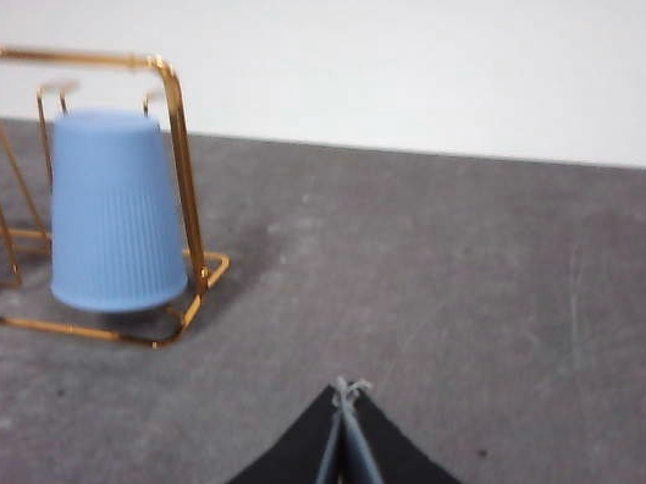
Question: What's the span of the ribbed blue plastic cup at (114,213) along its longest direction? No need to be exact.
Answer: 12 cm

